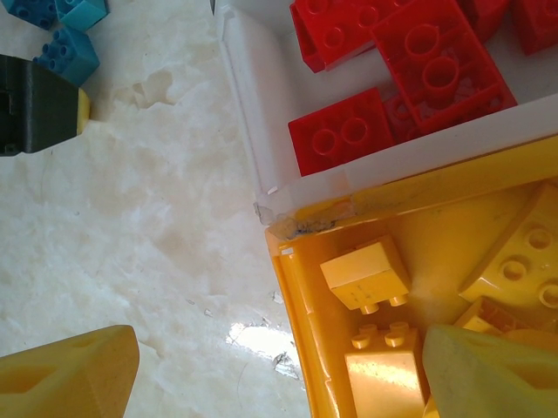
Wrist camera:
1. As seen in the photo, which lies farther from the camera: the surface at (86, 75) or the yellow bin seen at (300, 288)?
surface at (86, 75)
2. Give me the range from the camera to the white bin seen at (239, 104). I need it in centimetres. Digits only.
18.1
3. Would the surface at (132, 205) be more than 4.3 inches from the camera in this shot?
Yes.
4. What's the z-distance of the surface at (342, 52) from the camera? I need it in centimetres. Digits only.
15.3
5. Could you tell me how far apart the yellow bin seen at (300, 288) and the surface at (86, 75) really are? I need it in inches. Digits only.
10.1
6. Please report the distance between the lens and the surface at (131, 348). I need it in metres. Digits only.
0.090
